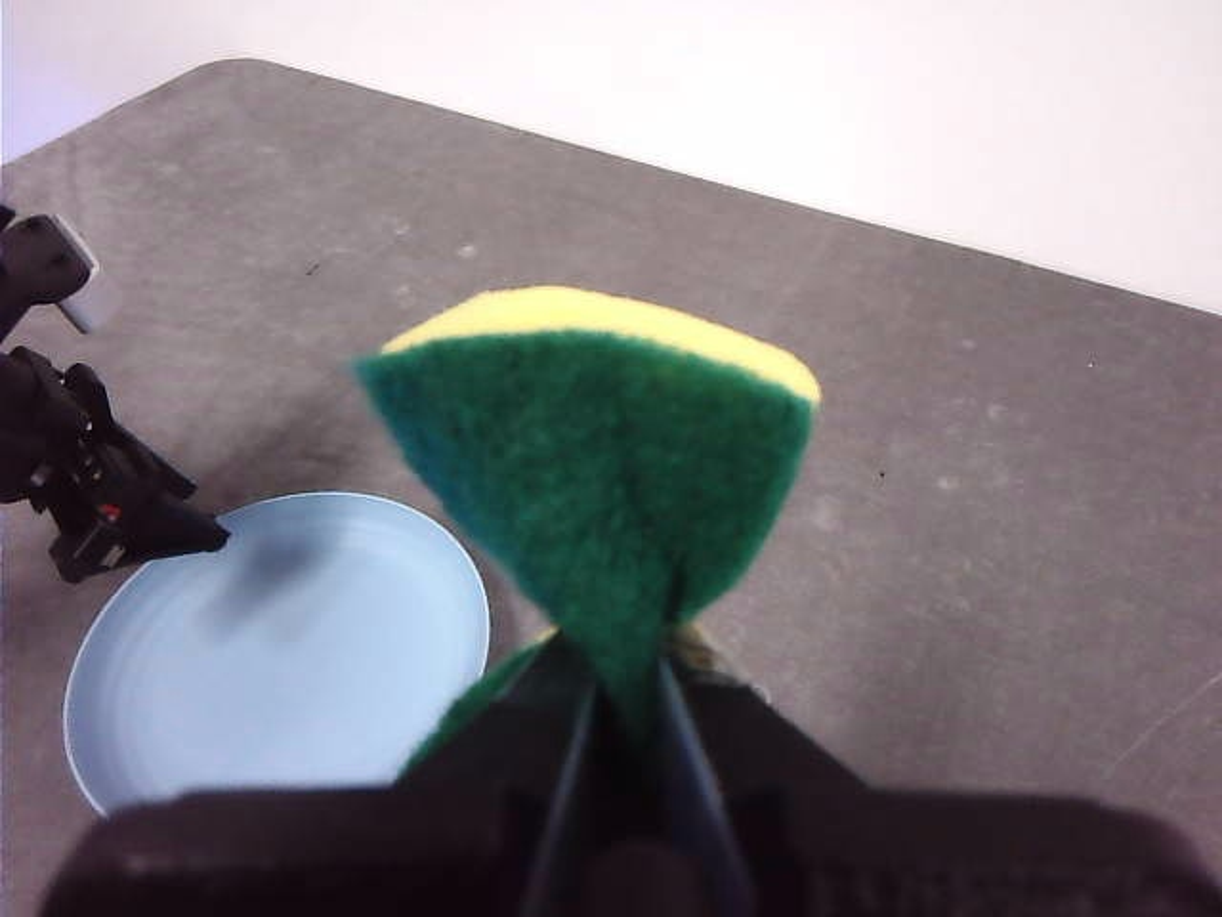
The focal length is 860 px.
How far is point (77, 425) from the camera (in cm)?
40.1
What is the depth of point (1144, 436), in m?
0.59
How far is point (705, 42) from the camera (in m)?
0.72
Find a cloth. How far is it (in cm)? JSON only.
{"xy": [602, 469], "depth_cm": 10.6}
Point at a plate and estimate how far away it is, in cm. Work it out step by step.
Pixel: (289, 652)
Opposite edges: (74, 667), (488, 623)
Size in the image = sqrt((488 - 74)^2 + (667 - 623)^2) = 416 px
Actual size ≈ 20.7 cm
Distance from the camera = focal length * actual size / size in the image = 860 * 20.7 / 416 = 42.8 cm
